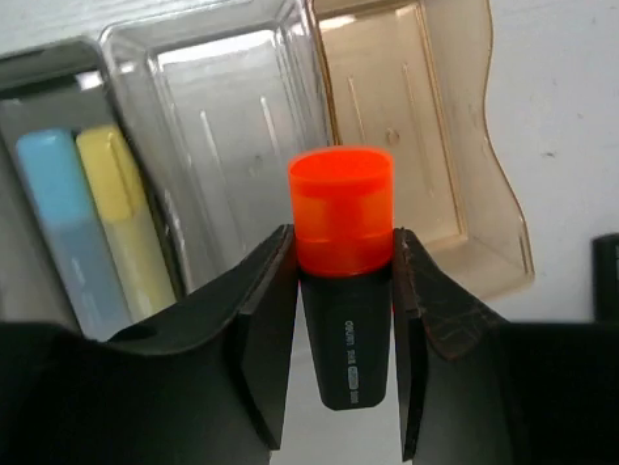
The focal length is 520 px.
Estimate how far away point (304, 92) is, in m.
0.28
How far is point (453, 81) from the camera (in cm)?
28.8
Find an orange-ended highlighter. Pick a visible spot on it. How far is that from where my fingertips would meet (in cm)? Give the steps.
Where the fingertips would meet: at (345, 239), depth ≈ 14.9 cm
Orange-ended highlighter: at (340, 184), depth ≈ 11.9 cm
Forward = object depth - fingertip depth = 11.9 - 14.9 = -3.0 cm
Right of the fingertips ≈ 0.0 cm
Down from the fingertips ≈ -1.6 cm
Straight-line distance = sqrt(forward^2 + right^2 + down^2) = sqrt((-3.0)^2 + 0.0^2 + (-1.6)^2) = 3.4 cm
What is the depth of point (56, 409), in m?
0.04
